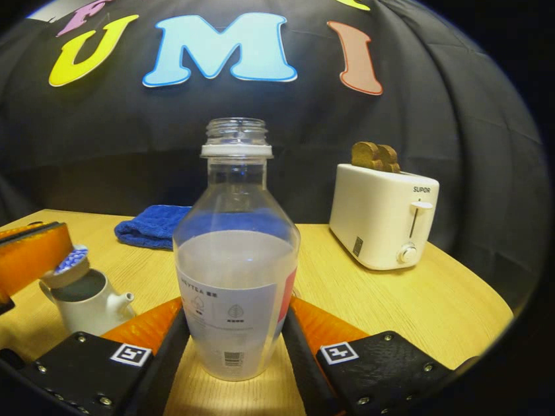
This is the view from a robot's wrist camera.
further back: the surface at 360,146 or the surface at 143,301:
the surface at 360,146
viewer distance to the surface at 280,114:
40.7 centimetres
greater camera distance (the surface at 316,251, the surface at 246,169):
the surface at 316,251
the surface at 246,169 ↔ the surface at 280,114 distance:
37.9 centimetres
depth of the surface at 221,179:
8.9 centimetres
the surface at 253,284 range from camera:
7.9 centimetres
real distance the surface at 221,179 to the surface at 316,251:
29.3 centimetres
